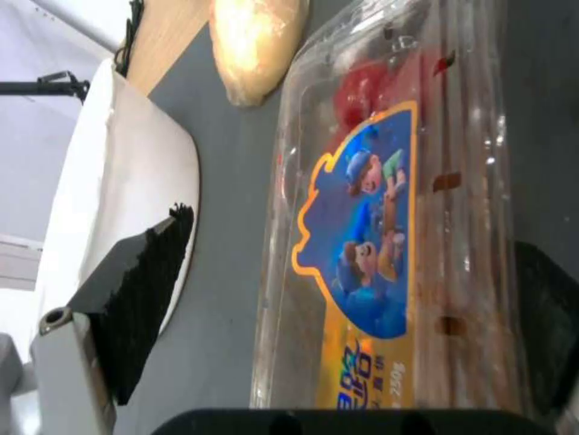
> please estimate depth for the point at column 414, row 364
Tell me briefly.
Depth: 3.6 in.
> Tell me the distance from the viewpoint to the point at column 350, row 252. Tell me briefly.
Estimated at 4.6 in.
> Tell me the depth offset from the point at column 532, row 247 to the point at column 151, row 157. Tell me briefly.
Looks like 6.2 in.
